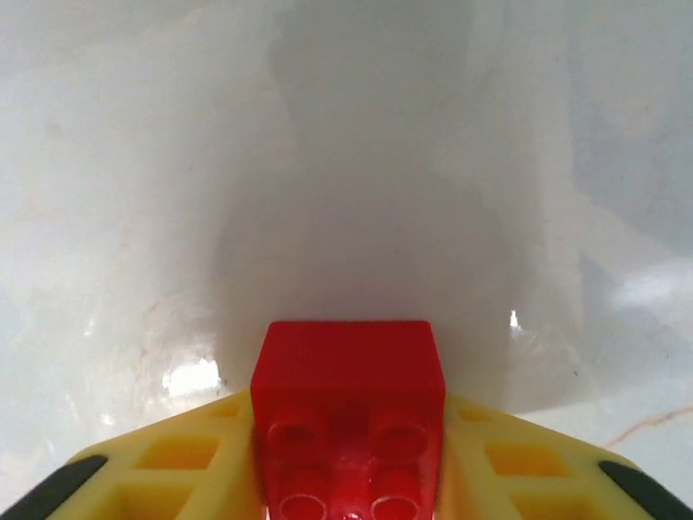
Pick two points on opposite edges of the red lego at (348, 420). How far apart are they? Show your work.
True span: about 3.2 cm
Edge pixels: (256, 420), (442, 420)
Apparent span = 442 - 256 = 186 px
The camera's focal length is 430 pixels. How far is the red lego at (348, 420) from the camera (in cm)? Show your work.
Depth = focal length * true span / apparent span = 430 * 3.2 / 186 = 7.4 cm
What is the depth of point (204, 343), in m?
0.089
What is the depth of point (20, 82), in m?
0.069
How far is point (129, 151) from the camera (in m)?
0.073
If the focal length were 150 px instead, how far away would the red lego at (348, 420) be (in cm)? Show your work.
Depth = focal length * true span / apparent span = 150 * 3.2 / 186 = 2.6 cm
